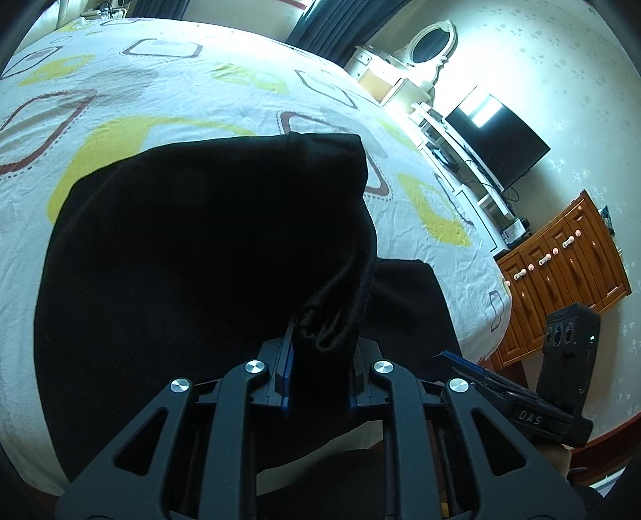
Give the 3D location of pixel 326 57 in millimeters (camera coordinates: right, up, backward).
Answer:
(81, 2419, -2217)

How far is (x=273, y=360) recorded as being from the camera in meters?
0.08

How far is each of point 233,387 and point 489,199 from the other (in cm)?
176.4

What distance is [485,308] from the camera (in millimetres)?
426

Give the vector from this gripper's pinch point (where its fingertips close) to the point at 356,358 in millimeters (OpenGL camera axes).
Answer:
(14, -1, 47)

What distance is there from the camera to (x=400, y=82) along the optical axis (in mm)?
1727

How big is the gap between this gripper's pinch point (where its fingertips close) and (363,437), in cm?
20.6

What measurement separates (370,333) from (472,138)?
1965 mm

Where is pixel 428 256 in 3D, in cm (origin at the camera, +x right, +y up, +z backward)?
(18.1, 0.4, -38.2)

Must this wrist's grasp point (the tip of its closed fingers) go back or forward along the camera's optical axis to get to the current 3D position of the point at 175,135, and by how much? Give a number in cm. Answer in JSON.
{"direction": "forward", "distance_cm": 11.3}

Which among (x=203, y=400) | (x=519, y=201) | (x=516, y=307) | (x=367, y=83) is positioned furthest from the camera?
(x=367, y=83)

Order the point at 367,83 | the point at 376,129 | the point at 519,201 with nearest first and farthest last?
1. the point at 376,129
2. the point at 519,201
3. the point at 367,83

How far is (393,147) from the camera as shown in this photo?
0.65 metres

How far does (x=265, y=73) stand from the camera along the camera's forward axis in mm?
526

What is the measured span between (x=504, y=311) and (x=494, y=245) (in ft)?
3.17

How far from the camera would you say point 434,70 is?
5.795 feet

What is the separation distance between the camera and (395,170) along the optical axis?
530mm

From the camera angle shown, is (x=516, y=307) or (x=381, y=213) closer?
(x=381, y=213)

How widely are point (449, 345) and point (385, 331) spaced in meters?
0.10

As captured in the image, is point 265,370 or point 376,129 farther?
point 376,129

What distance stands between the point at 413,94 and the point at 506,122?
0.98 m

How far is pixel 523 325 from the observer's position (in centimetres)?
105.7

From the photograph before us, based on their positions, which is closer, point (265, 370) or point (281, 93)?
point (265, 370)

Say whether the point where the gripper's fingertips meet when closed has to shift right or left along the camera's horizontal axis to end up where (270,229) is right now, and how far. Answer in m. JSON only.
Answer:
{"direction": "left", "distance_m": 0.025}

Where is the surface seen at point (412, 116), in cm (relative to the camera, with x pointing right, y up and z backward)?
(85.3, 131.2, -187.3)

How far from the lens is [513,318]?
111.9 centimetres

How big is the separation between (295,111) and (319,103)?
0.16 m
